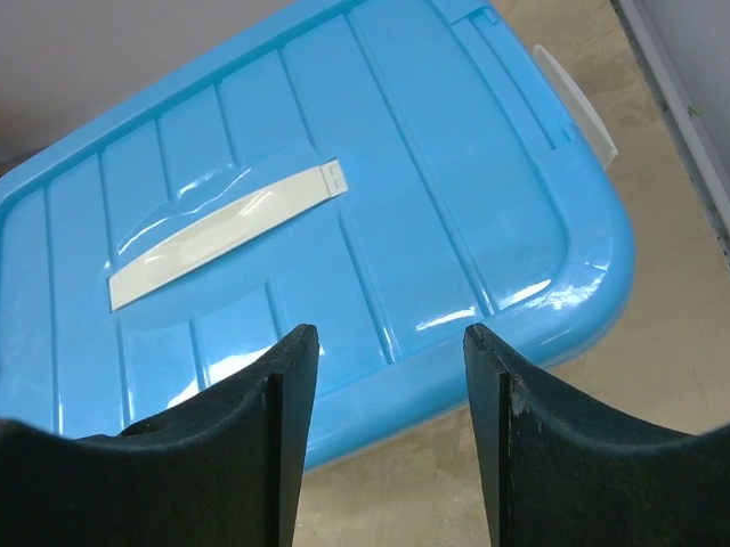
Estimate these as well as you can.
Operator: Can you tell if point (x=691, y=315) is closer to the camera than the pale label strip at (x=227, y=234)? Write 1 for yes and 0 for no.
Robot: 0
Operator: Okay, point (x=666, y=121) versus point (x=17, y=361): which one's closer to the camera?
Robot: point (x=17, y=361)
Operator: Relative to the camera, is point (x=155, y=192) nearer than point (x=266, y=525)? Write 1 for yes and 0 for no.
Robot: 0
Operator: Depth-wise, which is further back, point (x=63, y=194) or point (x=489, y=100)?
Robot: point (x=63, y=194)
